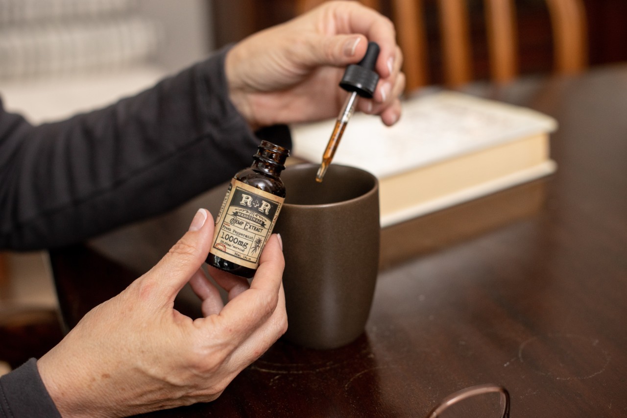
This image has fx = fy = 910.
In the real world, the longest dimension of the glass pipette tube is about 2.5 in.
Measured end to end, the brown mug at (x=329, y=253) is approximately 4.4 in.
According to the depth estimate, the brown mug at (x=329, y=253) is 21.1 in from the camera.
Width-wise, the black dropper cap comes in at 0.9 in.
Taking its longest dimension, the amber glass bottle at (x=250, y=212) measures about 3.0 in.
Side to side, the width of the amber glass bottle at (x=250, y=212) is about 1.2 in.
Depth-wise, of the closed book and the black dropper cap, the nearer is the black dropper cap.
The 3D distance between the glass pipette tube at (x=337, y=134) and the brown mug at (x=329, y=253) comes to 3.9 in.
